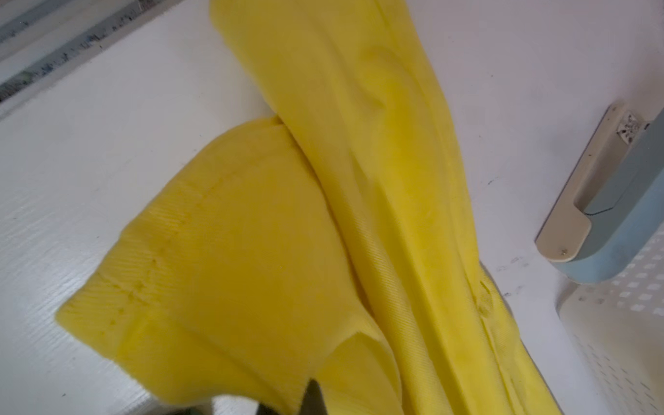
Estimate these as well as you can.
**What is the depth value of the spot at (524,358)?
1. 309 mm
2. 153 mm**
1

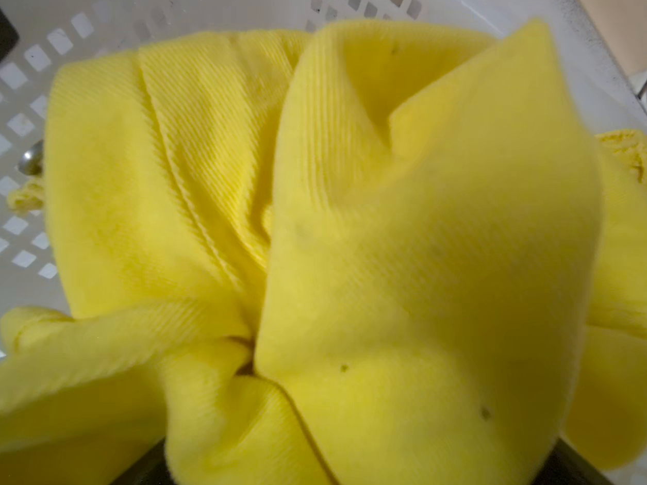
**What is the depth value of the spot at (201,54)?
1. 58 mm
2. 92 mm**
2

